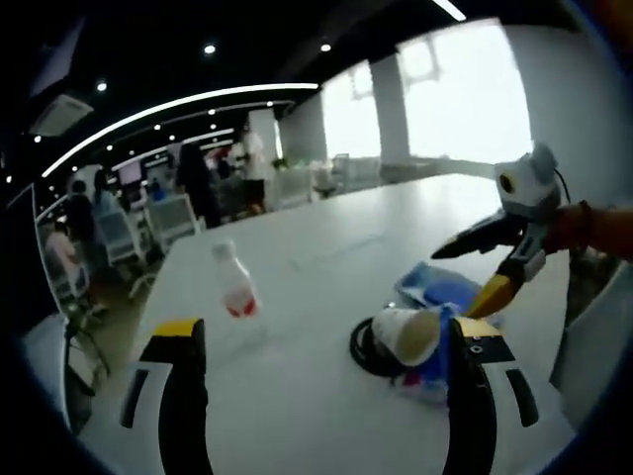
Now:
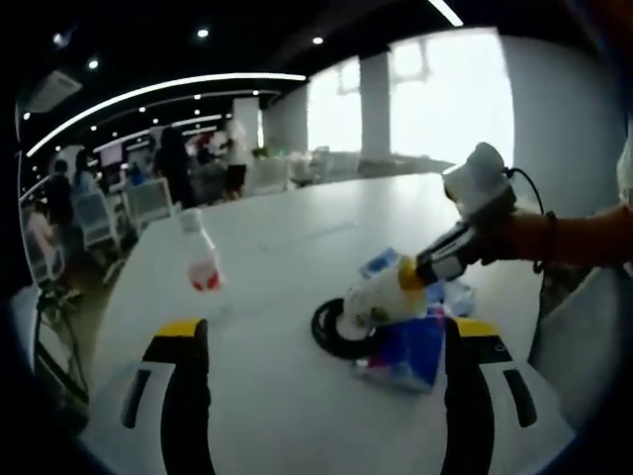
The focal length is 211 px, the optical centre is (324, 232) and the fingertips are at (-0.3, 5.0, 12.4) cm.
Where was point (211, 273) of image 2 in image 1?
[247, 300]
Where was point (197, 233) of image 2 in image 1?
[229, 259]
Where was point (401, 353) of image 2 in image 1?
[436, 368]
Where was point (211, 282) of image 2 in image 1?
[248, 308]
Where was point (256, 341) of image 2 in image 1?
[295, 364]
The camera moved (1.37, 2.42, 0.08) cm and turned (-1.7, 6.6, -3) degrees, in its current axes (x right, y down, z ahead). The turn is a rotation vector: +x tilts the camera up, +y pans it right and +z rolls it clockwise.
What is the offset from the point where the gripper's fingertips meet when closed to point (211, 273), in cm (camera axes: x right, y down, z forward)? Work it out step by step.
Same point in image 1: (247, 300)
Lens distortion: significant, but it mostly cancels in the depth
Corrected for the turn = (247, 300) rotated by (1.7, -6.6, 3) degrees = (215, 292)
Parallax in y = 292 − 273 = 19 px
Pixels from centre = 292 − 232 = 60 px
Depth = (focal length × move down − pixels from centre × move ahead) / parallax = (211 × 2.42 − 60 × 0.08) / 19 = (510.62 − 4.8) / 19 = 505.82 / 19 = 26.6 cm
Right of the camera ≈ -16.3 cm
Down from the camera ≈ 5.9 cm
From the fingertips = (right, down, depth) − fingertips = (-16.3, 5.9, 26.6) − (-0.3, 5.0, 12.4) = (-16.0, 0.9, 14.2) cm
If I closed now, would that point be between the fingertips? no
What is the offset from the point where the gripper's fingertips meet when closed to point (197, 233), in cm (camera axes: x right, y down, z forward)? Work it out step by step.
Same point in image 1: (229, 259)
Lens distortion: too large to triangulate
Depth ≈ 24.5 cm
Right of the camera ≈ -17.1 cm
Down from the camera ≈ 0.1 cm
From the fingertips = (right, down, depth) − fingertips = (-17.1, 0.1, 24.5) − (-0.3, 5.0, 12.4) = (-16.8, -4.9, 12.1) cm
If I closed now, would that point be between the fingertips? no
